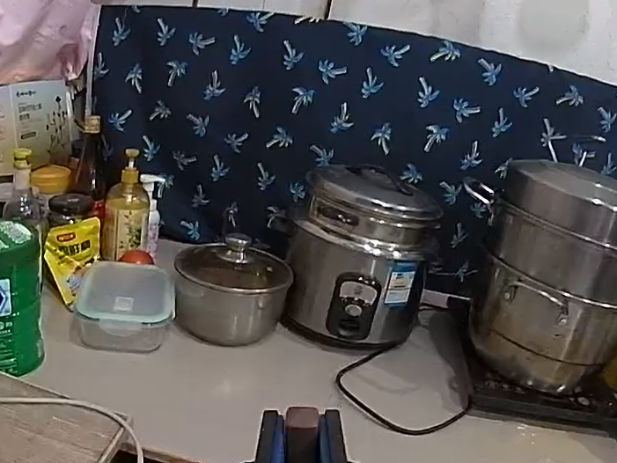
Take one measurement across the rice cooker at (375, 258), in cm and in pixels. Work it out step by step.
True span ≈ 22.2 cm
Edge pixels: (289, 247), (427, 265)
Apparent span = √((427 - 289)² + (265 - 247)²) = 139 px
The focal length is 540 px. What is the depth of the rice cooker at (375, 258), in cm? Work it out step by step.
Depth = focal length · true span / apparent span = 540 · 22.2 / 139 = 86.2 cm
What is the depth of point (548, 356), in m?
0.735
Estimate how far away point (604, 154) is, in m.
0.955
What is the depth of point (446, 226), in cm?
106.9
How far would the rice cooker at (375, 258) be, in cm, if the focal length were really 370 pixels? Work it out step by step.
Depth = focal length · true span / apparent span = 370 · 22.2 / 139 = 59.1 cm
